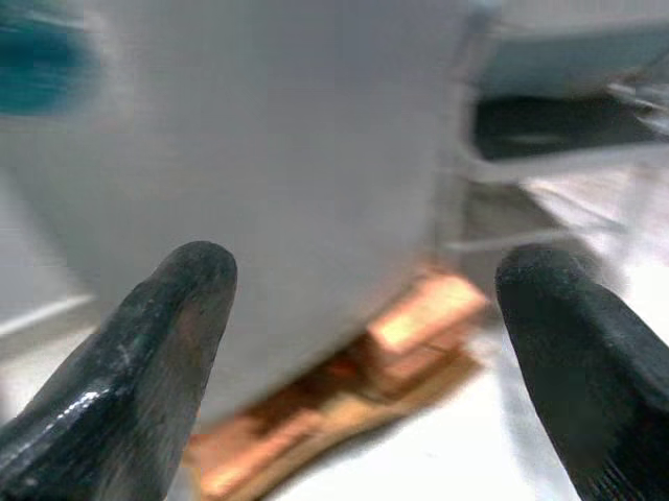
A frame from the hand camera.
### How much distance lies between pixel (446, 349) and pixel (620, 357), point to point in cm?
75.8

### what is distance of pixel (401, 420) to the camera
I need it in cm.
78.5

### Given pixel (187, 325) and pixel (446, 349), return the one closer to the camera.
pixel (187, 325)

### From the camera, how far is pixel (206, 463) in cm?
67.5

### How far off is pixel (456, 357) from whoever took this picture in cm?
81.9

